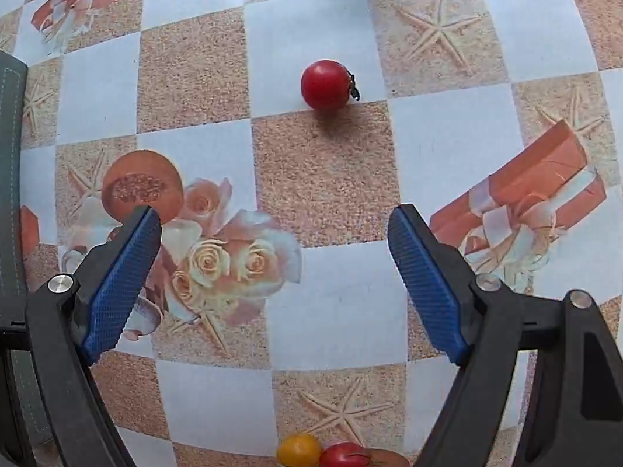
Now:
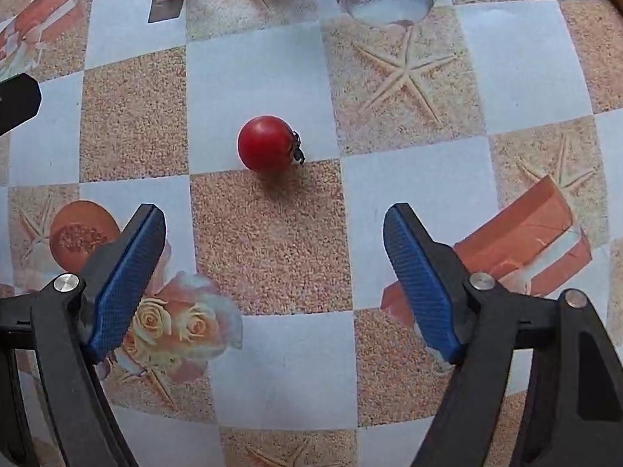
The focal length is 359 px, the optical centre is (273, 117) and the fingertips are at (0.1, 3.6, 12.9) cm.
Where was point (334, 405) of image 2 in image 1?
[386, 338]
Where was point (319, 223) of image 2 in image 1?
[372, 156]
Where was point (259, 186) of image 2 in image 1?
[316, 125]
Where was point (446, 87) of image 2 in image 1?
[473, 42]
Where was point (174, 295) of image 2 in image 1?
[234, 233]
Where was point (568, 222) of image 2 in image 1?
[583, 161]
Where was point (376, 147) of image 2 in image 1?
[418, 90]
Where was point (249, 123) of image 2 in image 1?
[310, 67]
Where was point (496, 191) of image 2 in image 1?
[520, 130]
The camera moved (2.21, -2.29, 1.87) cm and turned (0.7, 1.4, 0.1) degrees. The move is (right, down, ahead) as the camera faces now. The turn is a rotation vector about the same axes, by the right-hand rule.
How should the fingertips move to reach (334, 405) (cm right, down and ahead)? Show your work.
Same point in image 1: (386, 338)
Lens distortion: too large to triangulate
Depth: about 11.8 cm
Right of the camera: about 2.7 cm
Down from the camera: about 12.6 cm
From the fingertips = (right, down, depth) - fingertips = (2.7, 12.6, 11.8) - (0.1, 3.6, 12.9) = (2.6, 9.0, -1.1) cm
Is that point where the fingertips would close? no
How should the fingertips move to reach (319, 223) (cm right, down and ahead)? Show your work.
Same point in image 1: (372, 156)
Lens distortion: small
With the camera's turn undone = (372, 156) rotated by (-0.7, -1.4, -0.1) degrees = (363, 160)
Disparity in y = 160 - 223 = -63 px
Pixels from centre = 160 - 117 = 43 px
Depth = (focal length * move down - pixels from centre * move ahead) / disparity = (359 * (-2.29) - 43 * 1.87) / (-63) = (-822.11 - 80.41) / (-63) = -902.52 / (-63) = 14.3 cm
Right of the camera: about 1.9 cm
Down from the camera: about 4.4 cm
From the fingertips = (right, down, depth) - fingertips = (1.9, 4.4, 14.3) - (0.1, 3.6, 12.9) = (1.8, 0.8, 1.4) cm
Is that point where the fingertips would close? maybe
